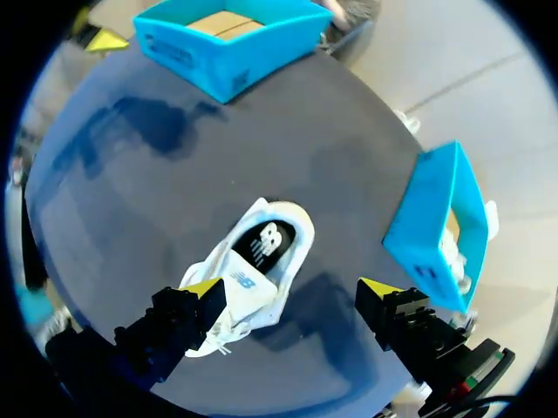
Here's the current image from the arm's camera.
farther from viewpoint the spot at [207, 191] vs the spot at [272, 314]:
spot at [207, 191]
distance camera to the spot at [255, 197] (centimetres):
28.5
the spot at [207, 191] ↔ the spot at [267, 347] distance (centimetres):
29.4
the spot at [267, 347] distance from lens (centimetres):
27.2
the spot at [272, 314] to the spot at [165, 188] dist (centimetres):
24.5
